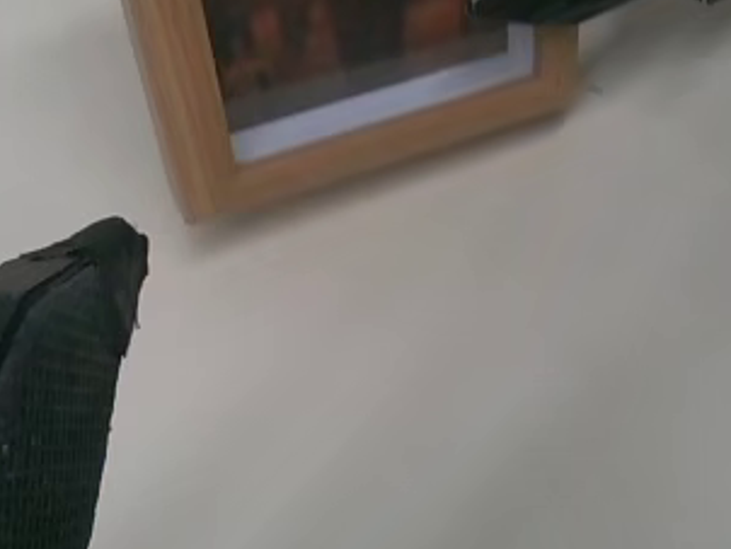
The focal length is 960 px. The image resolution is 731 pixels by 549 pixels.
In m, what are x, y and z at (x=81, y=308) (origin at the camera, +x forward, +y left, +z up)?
(0.086, 0.025, -0.003)

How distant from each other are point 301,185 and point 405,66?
41mm

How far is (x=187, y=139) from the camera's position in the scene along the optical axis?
0.226m

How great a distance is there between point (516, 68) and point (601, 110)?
37 mm

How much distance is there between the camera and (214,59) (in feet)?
0.729

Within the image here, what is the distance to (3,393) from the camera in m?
0.069

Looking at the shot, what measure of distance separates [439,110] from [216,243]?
0.069 meters

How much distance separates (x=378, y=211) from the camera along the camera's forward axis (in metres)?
0.263

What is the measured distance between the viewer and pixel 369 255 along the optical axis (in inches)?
10.10

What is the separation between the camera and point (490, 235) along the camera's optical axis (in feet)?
0.847

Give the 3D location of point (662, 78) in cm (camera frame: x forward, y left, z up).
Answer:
(28.4, -8.9, 5.9)

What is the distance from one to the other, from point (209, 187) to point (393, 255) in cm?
5.3

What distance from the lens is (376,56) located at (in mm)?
240

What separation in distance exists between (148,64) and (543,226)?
113mm

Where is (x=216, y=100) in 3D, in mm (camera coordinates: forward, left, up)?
(224, 35, 41)

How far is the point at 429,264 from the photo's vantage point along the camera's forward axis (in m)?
0.254

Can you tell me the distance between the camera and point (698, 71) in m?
0.285
